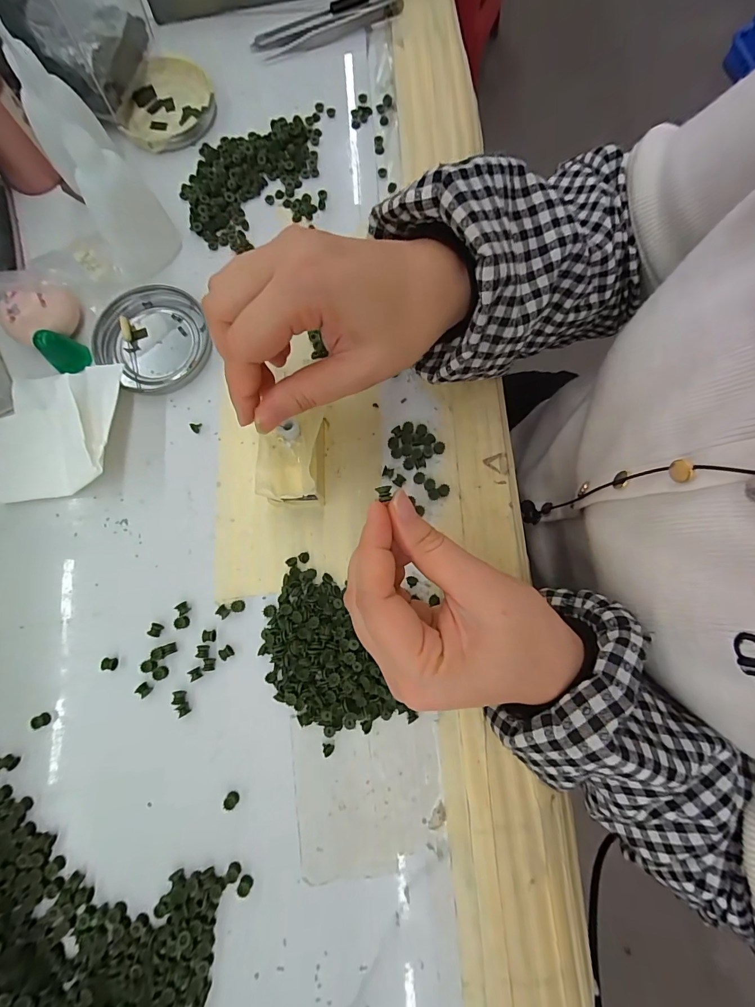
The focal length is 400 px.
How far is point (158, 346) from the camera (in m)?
0.274
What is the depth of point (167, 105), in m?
0.308
